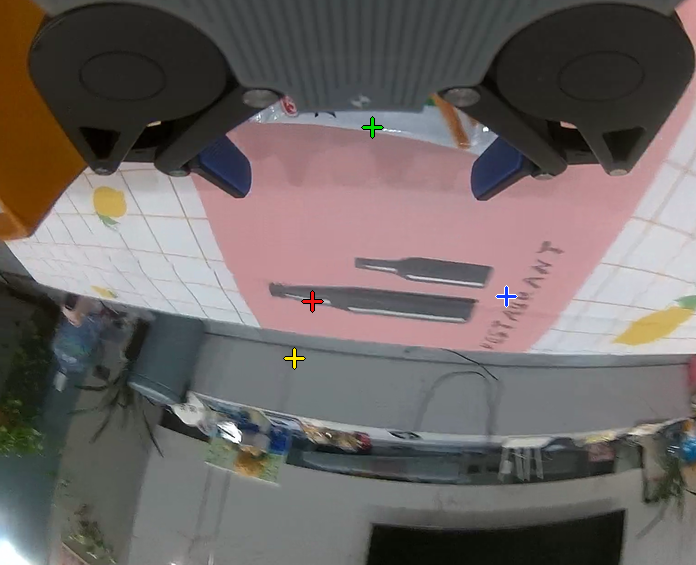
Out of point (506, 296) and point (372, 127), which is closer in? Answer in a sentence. Point (372, 127) is closest.
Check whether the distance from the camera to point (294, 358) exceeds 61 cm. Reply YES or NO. YES
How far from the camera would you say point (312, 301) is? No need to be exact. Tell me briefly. 30 cm or so.
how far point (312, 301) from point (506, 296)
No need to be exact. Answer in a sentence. My estimate is 16 cm.
